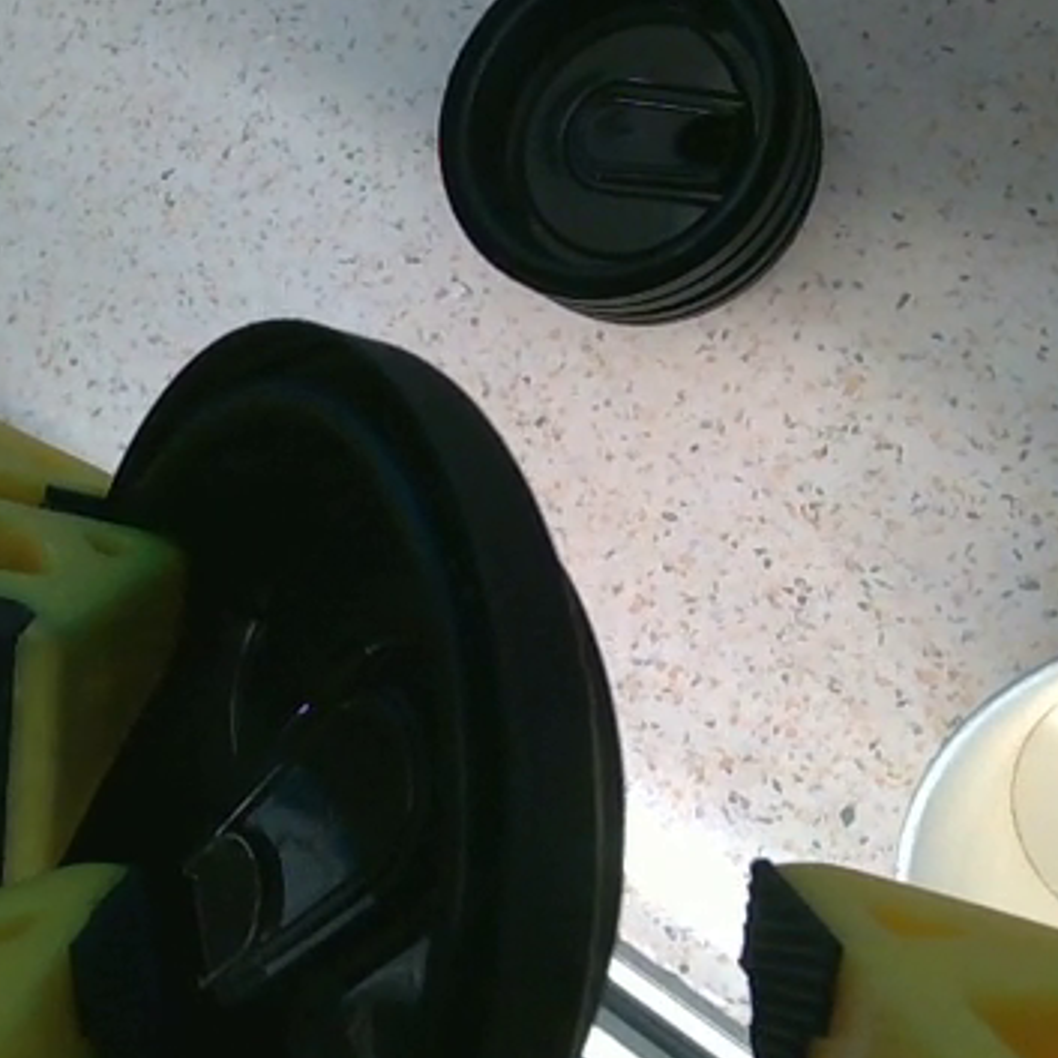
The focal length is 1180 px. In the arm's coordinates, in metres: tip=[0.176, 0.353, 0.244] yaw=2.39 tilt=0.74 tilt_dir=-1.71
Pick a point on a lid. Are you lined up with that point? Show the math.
Lid: at (627, 121)
Going straight down, the gripper lands at: (447, 921)
Gap right in the picture ≈ -0.045 m, ignoring height (the point only appears right of the landing spot because of the viewpoint)
Gap up in the picture ≈ 0.149 m
Picture right, in the arm's axes = (cos(yaw), sin(yaw)) = (cos(2.39), sin(2.39)) = (-0.731, 0.683)
Picture up, in the arm's axes = (-sin(yaw), cos(yaw)) = (-0.683, -0.731)
Move = gap right · picture right + gap up · picture up = -0.045 · (-0.731, 0.683) + 0.149 · (-0.683, -0.731) = (-0.069, -0.140) m
Target = tip + move = (0.176, 0.353) + (-0.069, -0.140) = (0.107, 0.213) m
Length of the move = √((-0.069)² + (-0.140)²) = 0.156 m
Lined up (within 0.02 m)? 0.156 ≥ 0.02, so no
